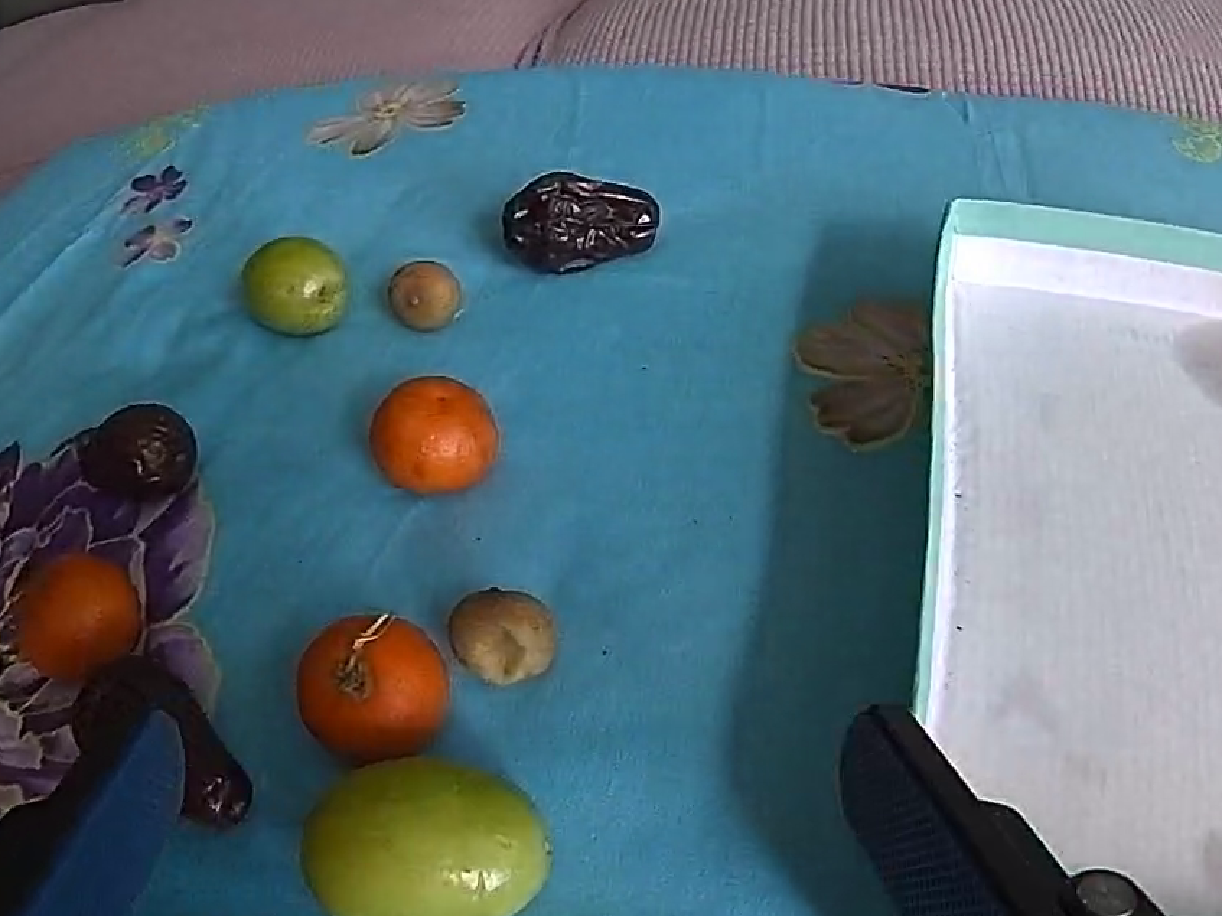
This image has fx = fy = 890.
1. Real size question: the dark date seen at 580,221 or the small brown fruit seen at 501,632, which is bigger?
dark date
2. Please state whether the large green fruit seen at 423,847 is down or up from the small brown fruit seen at 501,632 in the image frame.
down
3. Which horizontal direction in the frame leads the shallow teal-rimmed tray seen at 950,489 to the small brown fruit seen at 501,632?
left
4. If the small green fruit seen at 296,289 were pushed to the shallow teal-rimmed tray seen at 950,489, would it move closer to the viewer or farther from the viewer?
closer
5. Express, in the camera's frame, the shift needed to bring the shallow teal-rimmed tray seen at 950,489 to the location of the tangerine seen at 370,685: left/right, up/down, forward/back. Use cm. Roughly is fine. Positive means left and down and forward.
14, 4, -1
6. Right or left: which way would the small green fruit seen at 296,289 need to move to be horizontally centred in the frame?
right
7. Left or right: which way does the shallow teal-rimmed tray seen at 950,489 travel to reach the dark date seen at 580,221 in this shot?
left
